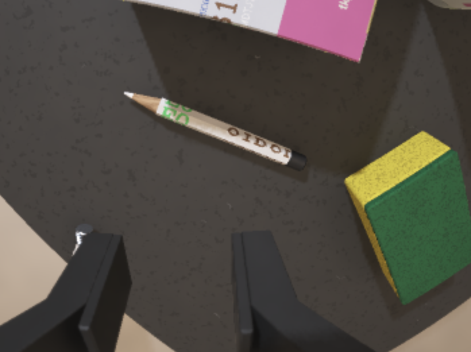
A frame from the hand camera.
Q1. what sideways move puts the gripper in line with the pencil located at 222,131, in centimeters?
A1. 1.5 cm to the right.

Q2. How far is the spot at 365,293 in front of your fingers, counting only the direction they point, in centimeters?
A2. 12.3 cm.

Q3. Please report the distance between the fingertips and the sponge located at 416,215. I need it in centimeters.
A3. 16.0 cm.

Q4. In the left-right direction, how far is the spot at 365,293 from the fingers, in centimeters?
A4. 13.5 cm to the right.

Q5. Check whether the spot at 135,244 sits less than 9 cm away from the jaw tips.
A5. No.

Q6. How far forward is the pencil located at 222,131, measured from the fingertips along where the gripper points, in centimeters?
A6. 11.4 cm.

